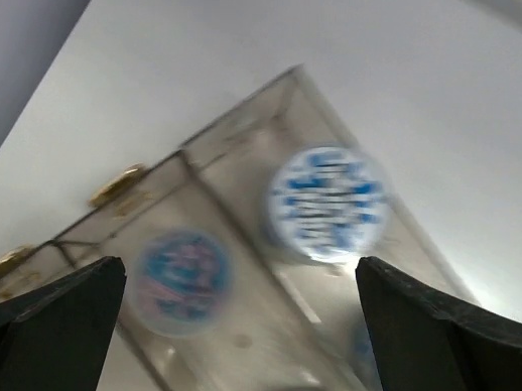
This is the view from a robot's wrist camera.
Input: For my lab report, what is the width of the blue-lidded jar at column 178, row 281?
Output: 5.5 cm
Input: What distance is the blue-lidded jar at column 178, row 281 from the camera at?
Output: 22.0 cm
